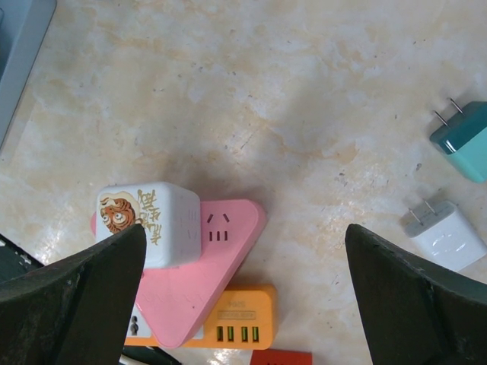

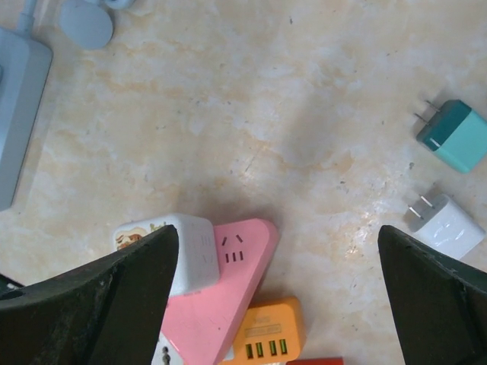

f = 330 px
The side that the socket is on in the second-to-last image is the left.
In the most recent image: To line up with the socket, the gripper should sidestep left.
